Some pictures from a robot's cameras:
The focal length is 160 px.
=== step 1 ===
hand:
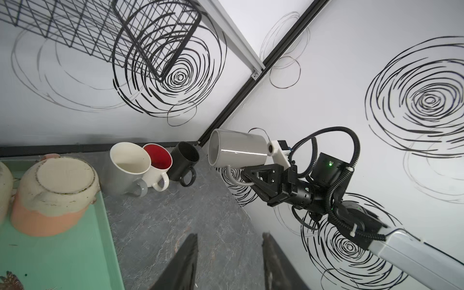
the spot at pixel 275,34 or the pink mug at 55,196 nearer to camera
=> pink mug at 55,196
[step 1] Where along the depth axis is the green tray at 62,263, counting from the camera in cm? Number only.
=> 25.3
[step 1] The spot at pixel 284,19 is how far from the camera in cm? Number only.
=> 54.4
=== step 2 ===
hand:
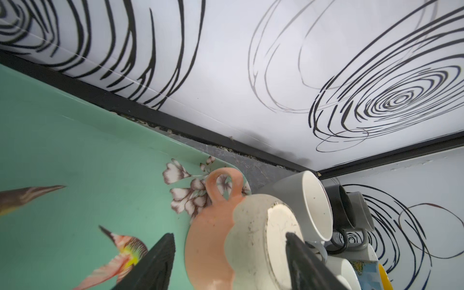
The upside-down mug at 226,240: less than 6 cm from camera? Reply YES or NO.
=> NO
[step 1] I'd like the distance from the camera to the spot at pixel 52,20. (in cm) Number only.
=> 24.3
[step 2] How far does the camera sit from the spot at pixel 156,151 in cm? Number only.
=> 18.4
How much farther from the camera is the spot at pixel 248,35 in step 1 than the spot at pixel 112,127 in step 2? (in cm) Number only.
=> 33.8
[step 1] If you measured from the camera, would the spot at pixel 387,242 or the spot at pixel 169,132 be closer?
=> spot at pixel 387,242
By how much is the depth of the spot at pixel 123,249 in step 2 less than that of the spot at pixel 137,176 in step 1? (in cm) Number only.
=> 19.8
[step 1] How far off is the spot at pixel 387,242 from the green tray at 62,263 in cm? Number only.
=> 54.2
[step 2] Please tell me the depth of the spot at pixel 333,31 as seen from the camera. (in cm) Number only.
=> 17.1
